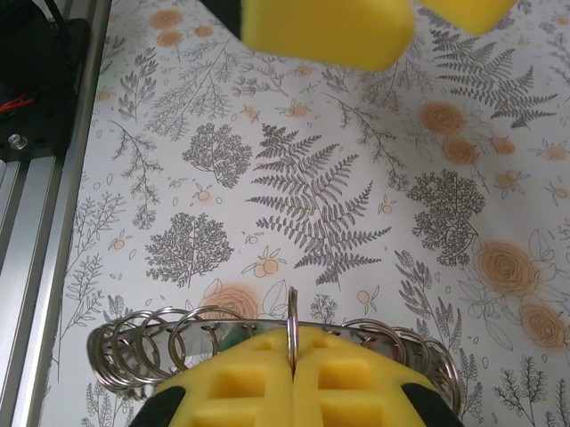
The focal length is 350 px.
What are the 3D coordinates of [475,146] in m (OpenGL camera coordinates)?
(0.162, 0.058, -0.299)

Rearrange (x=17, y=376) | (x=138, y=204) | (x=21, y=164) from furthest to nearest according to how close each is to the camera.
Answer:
(x=21, y=164) → (x=138, y=204) → (x=17, y=376)

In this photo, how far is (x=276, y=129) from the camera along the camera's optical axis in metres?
0.312

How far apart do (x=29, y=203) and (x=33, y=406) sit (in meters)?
0.155

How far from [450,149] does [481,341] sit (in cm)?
15.9

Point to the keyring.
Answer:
(147,348)

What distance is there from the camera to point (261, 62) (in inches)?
14.22

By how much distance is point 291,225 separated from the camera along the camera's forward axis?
262 millimetres

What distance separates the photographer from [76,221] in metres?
0.267

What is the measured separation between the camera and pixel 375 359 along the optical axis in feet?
0.234

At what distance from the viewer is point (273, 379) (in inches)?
2.58

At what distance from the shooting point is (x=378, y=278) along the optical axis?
24.0 cm

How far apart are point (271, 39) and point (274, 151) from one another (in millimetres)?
219

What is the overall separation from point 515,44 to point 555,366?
12.97 inches

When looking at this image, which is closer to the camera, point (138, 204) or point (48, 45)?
point (138, 204)

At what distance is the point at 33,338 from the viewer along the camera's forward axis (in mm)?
224

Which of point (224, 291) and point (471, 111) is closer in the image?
point (224, 291)

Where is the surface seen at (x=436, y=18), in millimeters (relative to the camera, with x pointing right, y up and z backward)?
(173, 226, -399)
